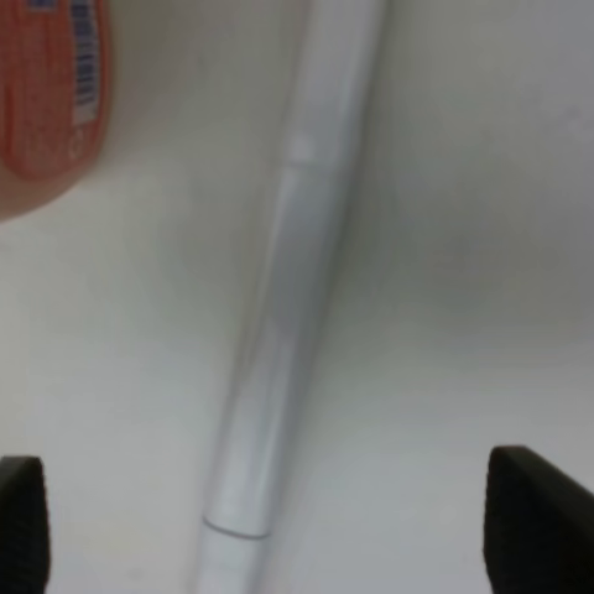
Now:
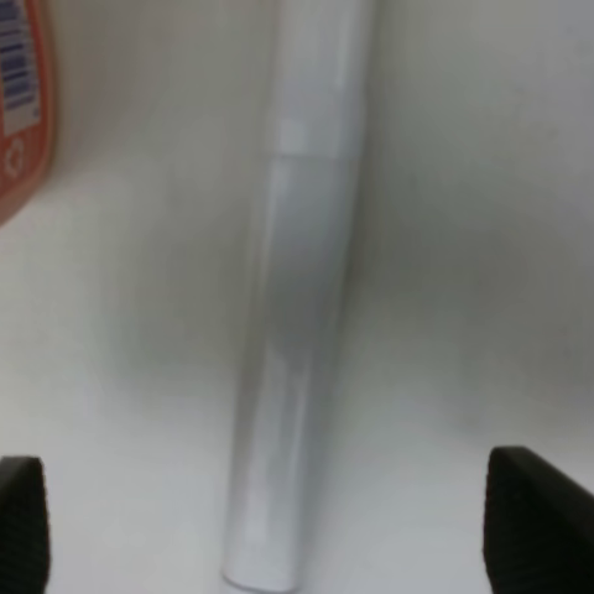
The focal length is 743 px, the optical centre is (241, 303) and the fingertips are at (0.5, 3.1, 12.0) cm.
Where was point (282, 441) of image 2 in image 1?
[266, 405]
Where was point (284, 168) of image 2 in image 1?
[292, 174]
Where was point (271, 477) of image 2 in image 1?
[253, 438]
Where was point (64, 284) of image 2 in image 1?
[94, 257]
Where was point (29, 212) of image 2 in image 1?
[75, 192]
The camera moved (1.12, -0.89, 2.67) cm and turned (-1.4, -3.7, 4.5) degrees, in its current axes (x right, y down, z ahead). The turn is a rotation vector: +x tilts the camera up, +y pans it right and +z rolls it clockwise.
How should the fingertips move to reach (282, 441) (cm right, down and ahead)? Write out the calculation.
Match in image 1: (266, 405)
Lens distortion: small
With the camera's turn undone = (266, 405) rotated by (1.4, 3.7, -4.5) degrees = (321, 383)
Shift in y = 383 − 441 = -58 px
Pixels from centre = 383 − 303 = 80 px
Depth = (focal length × move down − pixels from centre × move ahead) / shift = (743 × (-0.89) − 80 × 2.67) / (-58) = (-661.27 − 213.6) / (-58) = -874.87 / (-58) = 15.1 cm
Right of the camera = (x − centre x) × depth / focal length = (282 − 241) × 15.1 / 743 = 0.8 cm
Down from the camera = (y − centre y) × depth / focal length = (441 − 303) × 15.1 / 743 = 2.8 cm
Offset = (right, down, depth) − fingertips = (0.8, 2.8, 15.1) − (0.5, 3.1, 12.0) = (0.3, -0.3, 3.1) cm
Between the fingers? no
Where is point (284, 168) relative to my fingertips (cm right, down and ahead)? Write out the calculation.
Match in image 1: (292, 174)
Lens distortion: small
With the camera's turn undone = (292, 174) rotated by (1.4, 3.7, -4.5) degrees = (330, 149)
Shift in x = 330 − 284 = 46 px
Pixels from centre = 330 − 241 = 89 px
Depth = (focal length × move right − pixels from centre × move ahead) / shift = (743 × 1.12 − 89 × 2.67) / 46 = (832.16 − 237.63) / 46 = 594.53 / 46 = 12.9 cm
Right of the camera = (x − centre x) × depth / focal length = (284 − 241) × 12.9 / 743 = 0.7 cm
Down from the camera = (y − centre y) × depth / focal length = (168 − 303) × 12.9 / 743 = -2.3 cm
Offset = (right, down, depth) − fingertips = (0.7, -2.3, 12.9) − (0.5, 3.1, 12.0) = (0.2, -5.4, 0.9) cm
Between the fingers? no
